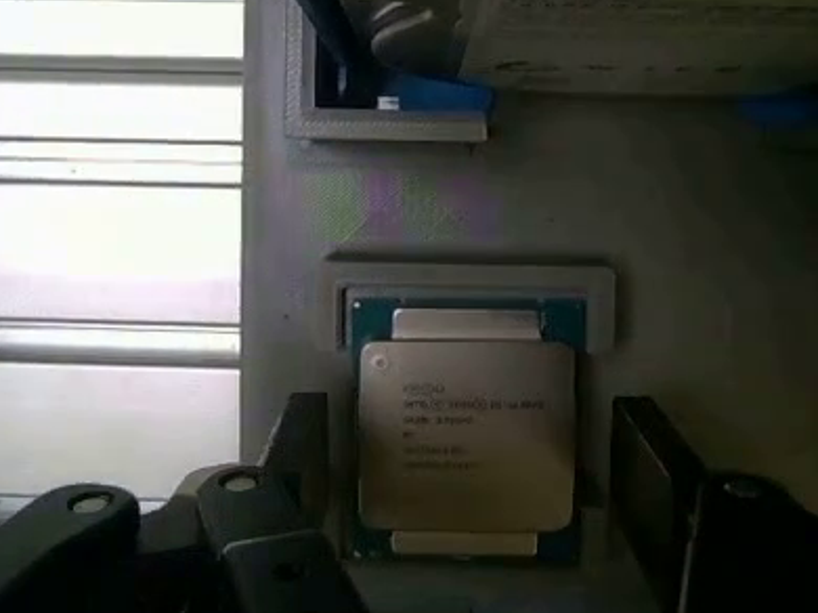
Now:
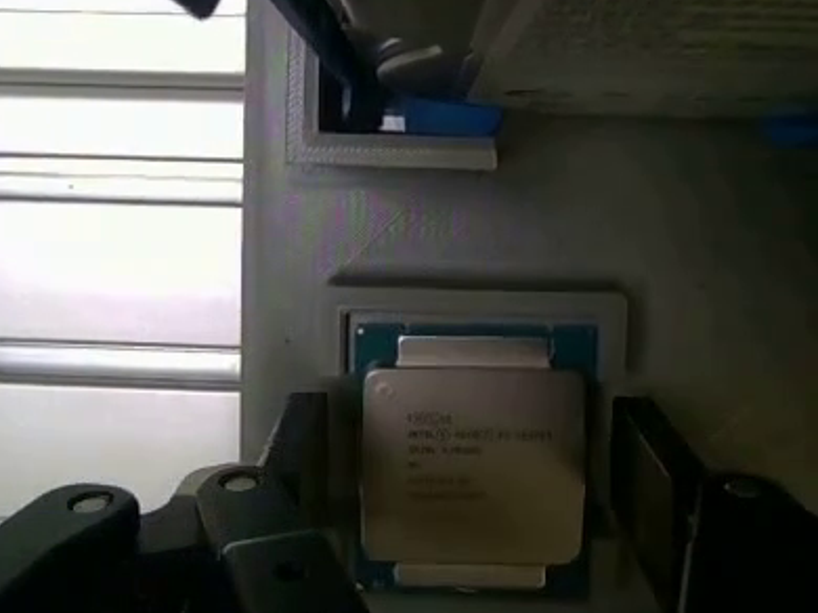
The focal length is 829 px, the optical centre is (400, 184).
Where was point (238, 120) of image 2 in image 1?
[237, 103]
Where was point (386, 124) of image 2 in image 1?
[382, 105]
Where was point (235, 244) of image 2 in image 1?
[235, 224]
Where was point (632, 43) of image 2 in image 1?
[610, 4]
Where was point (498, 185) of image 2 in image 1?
[490, 161]
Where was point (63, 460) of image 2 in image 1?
[69, 437]
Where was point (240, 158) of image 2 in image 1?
[239, 140]
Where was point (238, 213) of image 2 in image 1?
[237, 193]
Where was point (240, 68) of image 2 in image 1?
[238, 52]
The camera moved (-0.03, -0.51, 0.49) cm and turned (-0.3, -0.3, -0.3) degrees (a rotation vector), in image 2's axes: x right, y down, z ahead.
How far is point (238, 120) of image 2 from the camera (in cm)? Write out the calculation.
Match in image 1: (237, 103)
Lens distortion: small
Without the rotation = (237, 103) rotated by (0.3, 0.3, 0.3) degrees = (242, 98)
Disparity in y = 98 - 120 = -22 px
Pixels from centre = 98 - 184 = -86 px
Depth = (focal length * move down - pixels from centre * move ahead) / disparity = (829 * (-0.51) - (-86) * 0.49) / (-22) = (-422.79 - (-42.14)) / (-22) = -380.65 / (-22) = 17.3 cm
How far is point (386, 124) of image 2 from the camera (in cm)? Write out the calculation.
Match in image 1: (382, 105)
Lens distortion: small
Without the rotation = (382, 105) rotated by (0.3, 0.3, 0.3) degrees = (387, 101)
Disparity in y = 101 - 124 = -23 px
Pixels from centre = 101 - 184 = -83 px
Depth = (focal length * move down - pixels from centre * move ahead) / disparity = (829 * (-0.51) - (-83) * 0.49) / (-23) = (-422.79 - (-40.67)) / (-23) = -382.12 / (-23) = 16.6 cm
